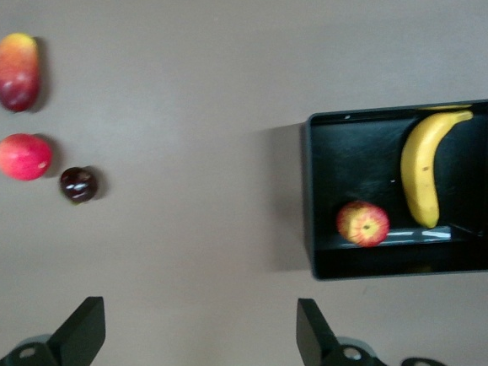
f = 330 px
To make the oblong red-yellow mango's bounding box enclose the apple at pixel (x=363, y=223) as well, do you extend it on the left or right side?
=> right
Would moving the oblong red-yellow mango a bit to the left, as the camera sees it, bring it sideways closer to the banana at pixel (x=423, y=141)?
=> no
Putting the dark-maroon round fruit at pixel (x=78, y=184) into the spot the apple currently occupies means moving it which way in the image, right or left?
=> right
In the camera's view, which way would the dark-maroon round fruit at pixel (x=78, y=184) need to slide to line up with the banana: right or left?
=> right
